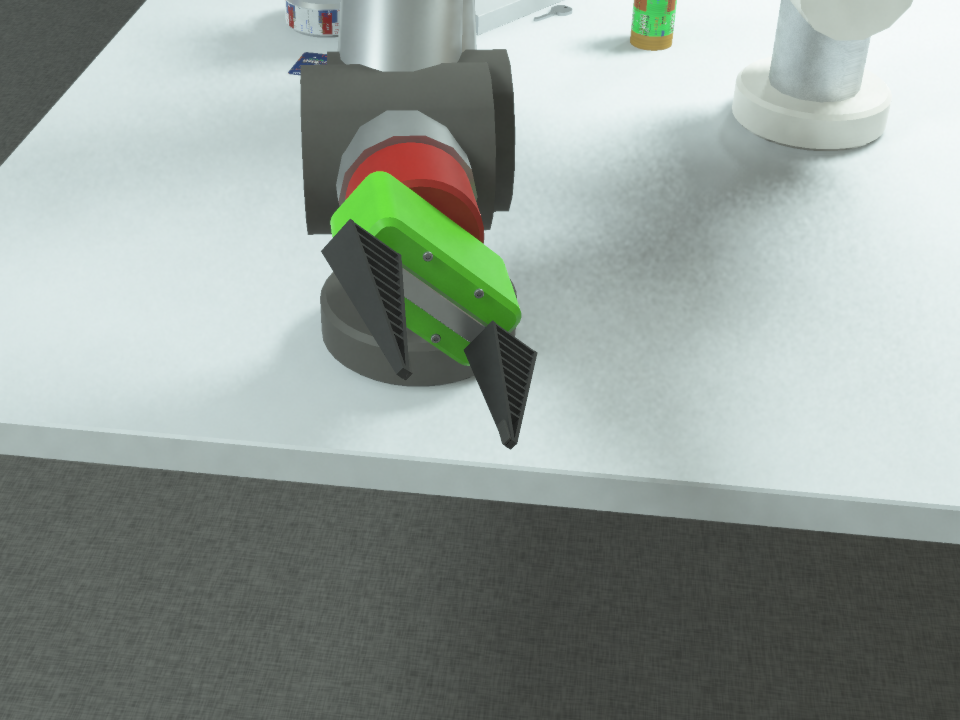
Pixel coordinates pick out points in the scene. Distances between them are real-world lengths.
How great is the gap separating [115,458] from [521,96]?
57.7 centimetres

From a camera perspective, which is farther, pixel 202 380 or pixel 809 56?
pixel 809 56

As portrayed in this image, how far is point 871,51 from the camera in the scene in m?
1.37

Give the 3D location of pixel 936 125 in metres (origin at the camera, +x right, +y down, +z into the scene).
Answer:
(0.417, -0.214, 1.227)

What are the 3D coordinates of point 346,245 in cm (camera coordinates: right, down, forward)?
(-6.2, -5.3, 62.4)

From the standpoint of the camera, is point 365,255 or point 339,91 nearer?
point 365,255

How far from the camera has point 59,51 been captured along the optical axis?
10.210 ft

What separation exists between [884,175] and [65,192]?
68.2 centimetres

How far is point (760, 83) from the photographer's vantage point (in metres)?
1.21

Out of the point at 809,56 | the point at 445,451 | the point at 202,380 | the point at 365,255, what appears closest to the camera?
the point at 365,255

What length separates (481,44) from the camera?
135.6cm

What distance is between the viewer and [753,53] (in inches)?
53.32

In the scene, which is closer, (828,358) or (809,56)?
(828,358)

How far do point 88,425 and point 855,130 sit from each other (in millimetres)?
701

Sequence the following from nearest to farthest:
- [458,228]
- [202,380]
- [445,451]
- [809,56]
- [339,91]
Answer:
[458,228], [339,91], [445,451], [202,380], [809,56]

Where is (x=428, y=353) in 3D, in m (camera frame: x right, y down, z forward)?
(-0.033, -0.004, 0.863)

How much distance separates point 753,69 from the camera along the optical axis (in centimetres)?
123.4

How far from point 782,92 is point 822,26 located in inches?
3.37

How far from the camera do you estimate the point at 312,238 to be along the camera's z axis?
1.03 meters

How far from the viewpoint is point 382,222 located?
2.105ft

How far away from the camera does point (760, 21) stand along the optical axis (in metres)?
1.43

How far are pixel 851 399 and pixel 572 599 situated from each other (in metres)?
0.89

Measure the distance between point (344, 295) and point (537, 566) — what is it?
36.81 inches
